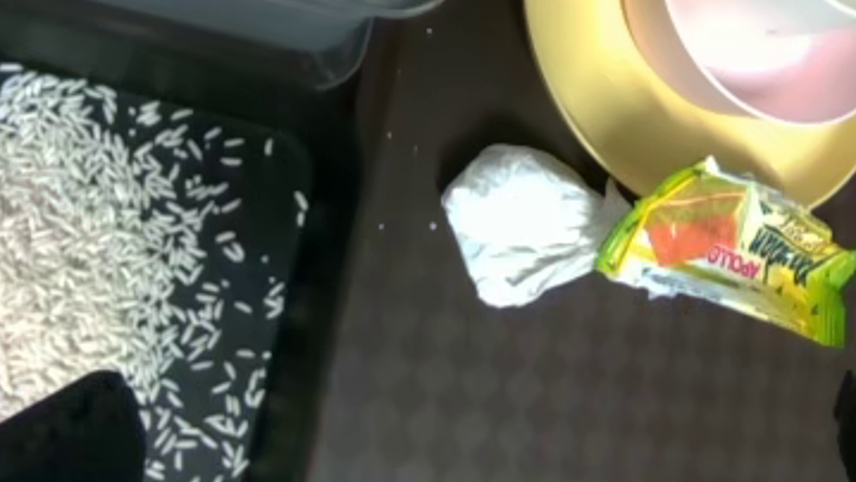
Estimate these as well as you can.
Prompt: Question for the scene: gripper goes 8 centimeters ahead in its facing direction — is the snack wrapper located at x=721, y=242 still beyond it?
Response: yep

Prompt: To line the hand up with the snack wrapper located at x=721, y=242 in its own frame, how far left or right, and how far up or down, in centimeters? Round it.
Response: 9 centimeters to the right; 9 centimeters down

